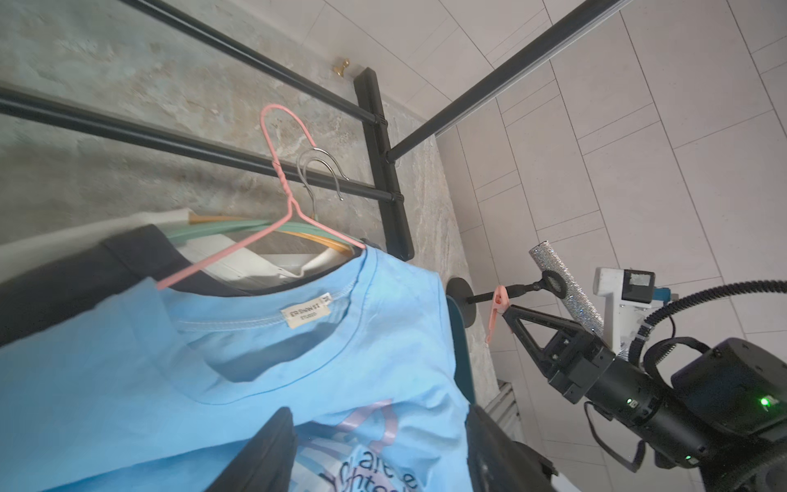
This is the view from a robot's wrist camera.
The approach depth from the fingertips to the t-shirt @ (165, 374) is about 3.9 centimetres.
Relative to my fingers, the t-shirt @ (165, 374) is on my left.
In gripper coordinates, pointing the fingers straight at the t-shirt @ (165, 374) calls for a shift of 11.2 centimetres to the left and 2.6 centimetres down.
